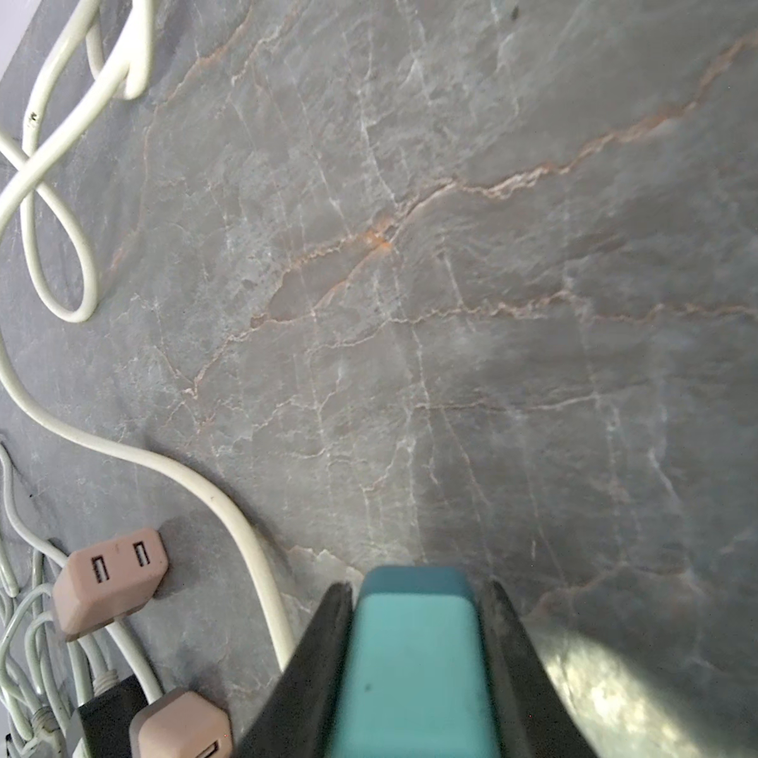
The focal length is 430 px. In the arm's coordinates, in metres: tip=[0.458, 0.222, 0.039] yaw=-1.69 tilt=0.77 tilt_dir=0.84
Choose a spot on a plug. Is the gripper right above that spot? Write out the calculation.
Plug: pixel (107, 582)
Going straight down, the gripper lands at: (461, 563)
Offset right in the picture ≈ -0.177 m
Offset up in the picture ≈ -0.052 m
Picture right, in the arm's axes = (cos(yaw), sin(yaw)) = (cos(-1.69), sin(-1.69)) = (-0.119, -0.993)
Picture up, in the arm's axes = (-sin(yaw), cos(yaw)) = (0.993, -0.119)
Move = offset right × picture right + offset up × picture up = -0.177 × (-0.119, -0.993) + (-0.052) × (0.993, -0.119) = (-0.031, 0.182) m
Target = tip + move = (0.458, 0.222) + (-0.031, 0.182) = (0.427, 0.404) m
Length of the move = √((-0.031)² + 0.182²) = 0.185 m
Lined up (within 0.02 m)? 0.185 ≥ 0.02, so no
